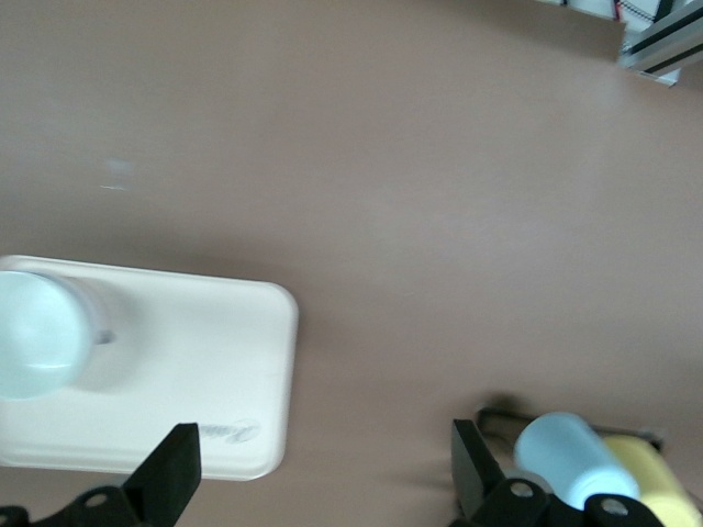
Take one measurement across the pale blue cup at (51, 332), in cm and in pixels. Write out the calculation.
True size: about 11.1 cm
Edges: (51, 276), (51, 391)
Apparent size = 391 - 276 = 115 px
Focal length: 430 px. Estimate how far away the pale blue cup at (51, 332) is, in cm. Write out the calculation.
Distance = focal length * true size / apparent size = 430 * 11.1 / 115 = 41.5 cm
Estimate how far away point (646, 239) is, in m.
0.489
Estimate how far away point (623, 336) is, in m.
0.500
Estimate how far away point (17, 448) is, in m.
0.450
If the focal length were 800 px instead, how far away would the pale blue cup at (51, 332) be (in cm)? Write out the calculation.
Distance = focal length * true size / apparent size = 800 * 11.1 / 115 = 77.2 cm
